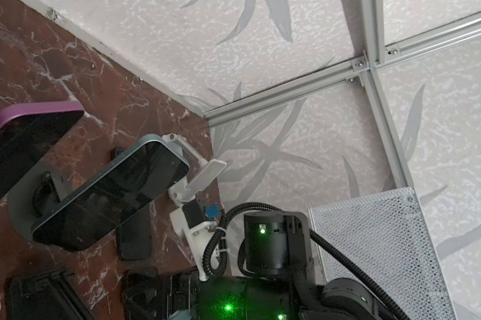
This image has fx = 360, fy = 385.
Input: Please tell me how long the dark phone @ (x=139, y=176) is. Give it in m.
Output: 0.146 meters.
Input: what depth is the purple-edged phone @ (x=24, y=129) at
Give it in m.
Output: 0.235 meters.
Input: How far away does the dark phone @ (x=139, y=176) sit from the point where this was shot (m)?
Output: 0.326 meters.
